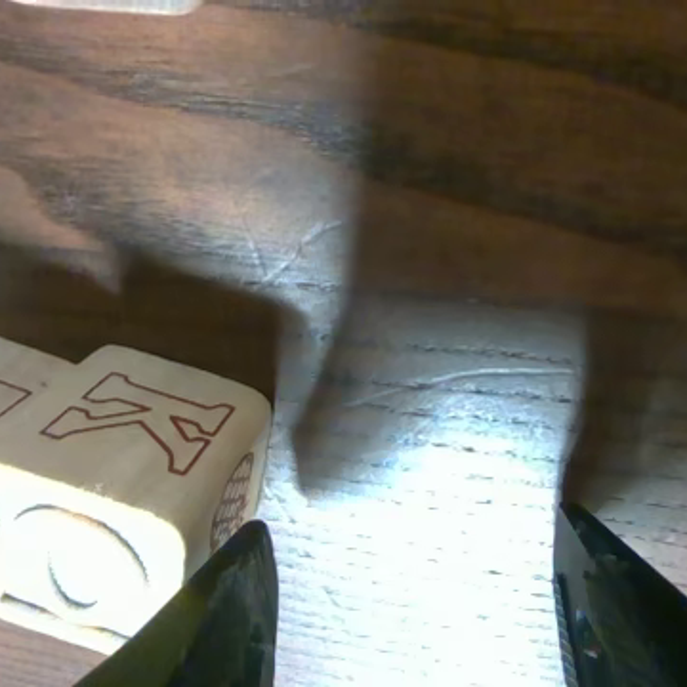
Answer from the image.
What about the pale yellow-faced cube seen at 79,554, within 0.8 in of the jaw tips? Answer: No
